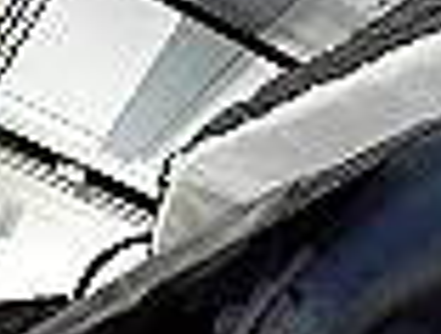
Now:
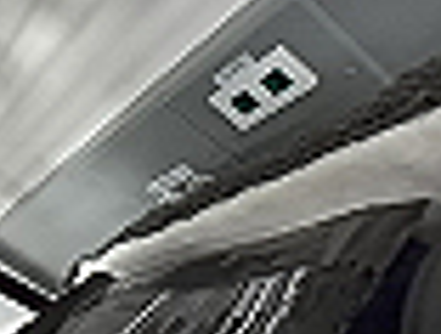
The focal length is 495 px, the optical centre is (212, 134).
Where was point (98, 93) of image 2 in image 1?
out of view
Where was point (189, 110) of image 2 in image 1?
out of view
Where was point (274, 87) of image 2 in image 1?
out of view
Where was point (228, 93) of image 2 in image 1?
out of view
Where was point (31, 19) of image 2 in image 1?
out of view
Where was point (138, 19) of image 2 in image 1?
out of view
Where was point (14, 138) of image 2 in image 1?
out of view
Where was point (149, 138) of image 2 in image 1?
out of view
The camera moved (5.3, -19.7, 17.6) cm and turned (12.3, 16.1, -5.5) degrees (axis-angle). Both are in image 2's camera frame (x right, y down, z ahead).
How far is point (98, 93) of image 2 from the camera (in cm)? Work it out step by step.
Same point in image 1: out of view, so can't triangulate
Depth ≈ 41.0 cm
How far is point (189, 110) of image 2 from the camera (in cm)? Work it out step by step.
Same point in image 1: out of view, so can't triangulate
Depth ≈ 32.4 cm
